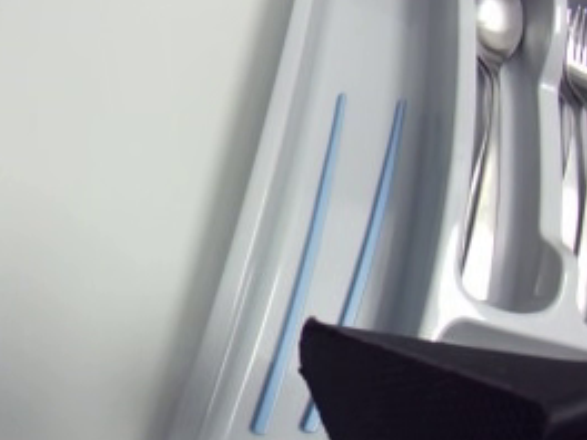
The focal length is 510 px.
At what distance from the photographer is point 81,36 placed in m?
0.277

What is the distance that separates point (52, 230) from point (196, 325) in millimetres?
91

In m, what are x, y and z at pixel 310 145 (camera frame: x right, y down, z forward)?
(0.009, -0.038, 0.261)

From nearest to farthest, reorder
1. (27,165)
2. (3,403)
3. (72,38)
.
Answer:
(3,403) < (27,165) < (72,38)

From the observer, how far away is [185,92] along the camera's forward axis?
0.268 metres

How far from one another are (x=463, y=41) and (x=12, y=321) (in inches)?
10.39

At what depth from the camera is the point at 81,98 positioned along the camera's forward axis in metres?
0.263

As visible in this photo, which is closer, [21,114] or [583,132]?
[21,114]

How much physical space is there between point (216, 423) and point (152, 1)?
0.248 metres

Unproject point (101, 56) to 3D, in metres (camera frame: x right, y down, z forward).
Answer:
(-0.110, -0.098, 0.273)

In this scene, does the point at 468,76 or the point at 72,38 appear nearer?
the point at 468,76

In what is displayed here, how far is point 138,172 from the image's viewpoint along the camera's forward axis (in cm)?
25.2

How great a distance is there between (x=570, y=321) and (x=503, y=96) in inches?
5.52

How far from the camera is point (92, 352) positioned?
0.222 meters

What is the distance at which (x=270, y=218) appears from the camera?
0.728ft

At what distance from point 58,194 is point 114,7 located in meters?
0.129

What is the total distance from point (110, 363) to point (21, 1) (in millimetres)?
249

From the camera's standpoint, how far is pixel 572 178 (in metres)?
0.266

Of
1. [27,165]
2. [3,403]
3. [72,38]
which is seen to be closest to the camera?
[3,403]

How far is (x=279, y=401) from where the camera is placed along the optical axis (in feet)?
0.728

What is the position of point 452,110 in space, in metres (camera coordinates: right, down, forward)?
(0.075, -0.048, 0.222)

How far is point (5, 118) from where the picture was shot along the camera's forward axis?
0.256m

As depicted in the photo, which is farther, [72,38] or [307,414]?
[72,38]
